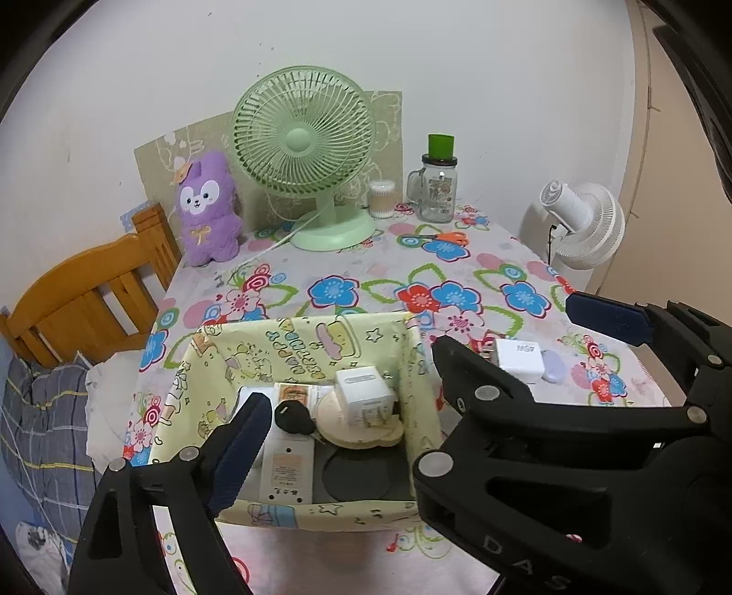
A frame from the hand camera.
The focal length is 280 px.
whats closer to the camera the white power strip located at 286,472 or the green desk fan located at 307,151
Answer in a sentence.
That would be the white power strip.
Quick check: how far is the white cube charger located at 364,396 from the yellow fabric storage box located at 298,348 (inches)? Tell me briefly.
Roughly 2.8 in.
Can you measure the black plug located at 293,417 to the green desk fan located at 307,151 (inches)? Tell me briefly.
Roughly 13.1 in.
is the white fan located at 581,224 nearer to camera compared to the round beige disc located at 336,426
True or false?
False.
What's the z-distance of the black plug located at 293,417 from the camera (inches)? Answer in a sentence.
It's 8.9 in away.
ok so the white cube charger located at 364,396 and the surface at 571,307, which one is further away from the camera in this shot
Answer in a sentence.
The farther one is the white cube charger located at 364,396.
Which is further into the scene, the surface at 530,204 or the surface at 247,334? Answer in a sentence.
The surface at 530,204 sits farther back.
